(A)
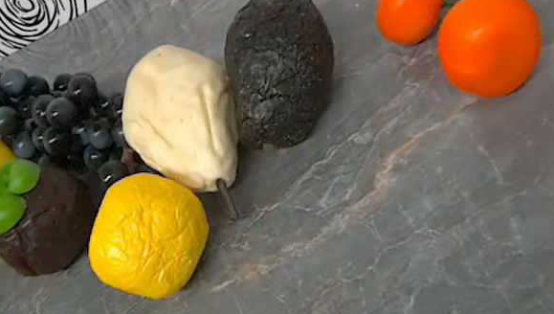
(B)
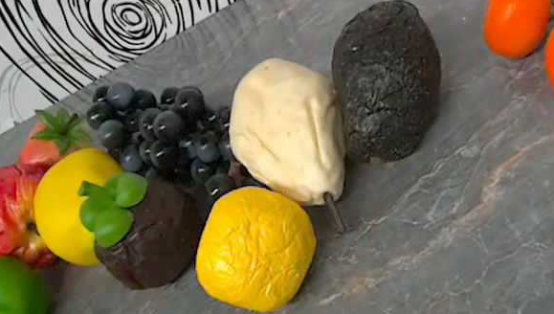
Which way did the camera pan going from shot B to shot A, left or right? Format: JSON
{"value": "right"}
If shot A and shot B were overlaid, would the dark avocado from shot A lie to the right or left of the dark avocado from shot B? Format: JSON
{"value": "left"}
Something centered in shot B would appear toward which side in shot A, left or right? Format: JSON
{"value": "left"}
